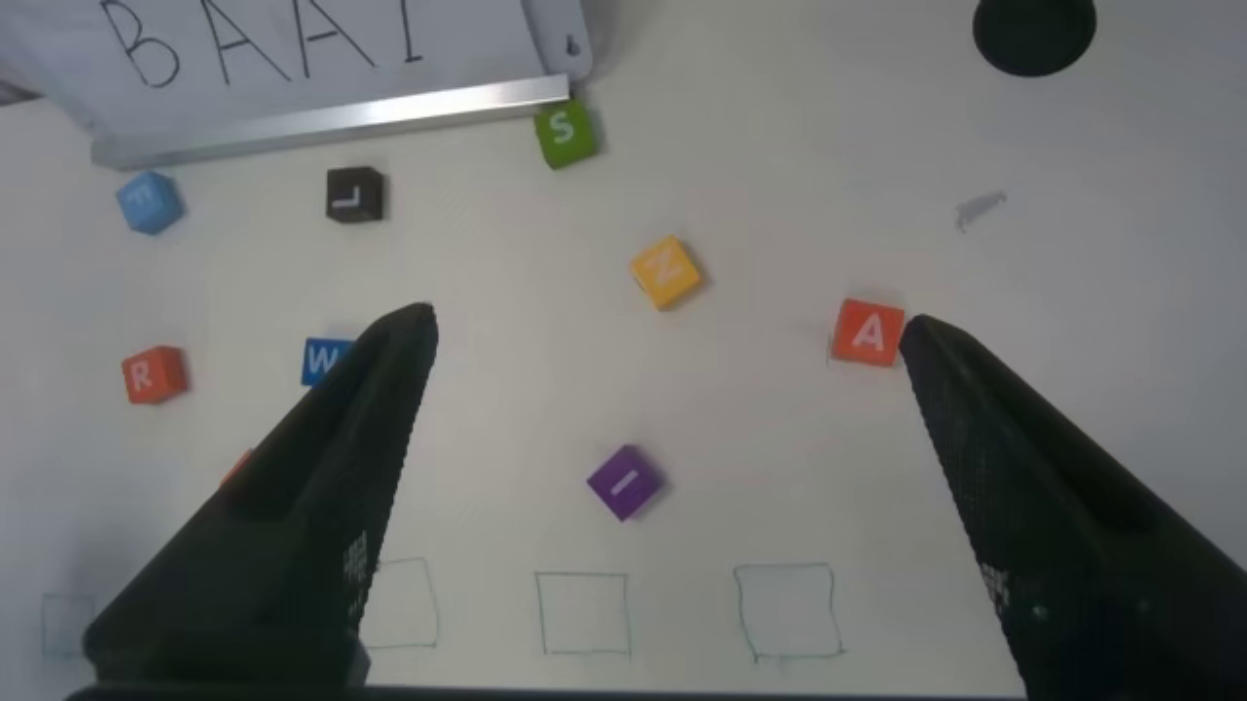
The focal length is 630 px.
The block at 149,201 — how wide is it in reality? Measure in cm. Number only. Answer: 3.5
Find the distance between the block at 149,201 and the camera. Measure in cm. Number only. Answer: 40.7
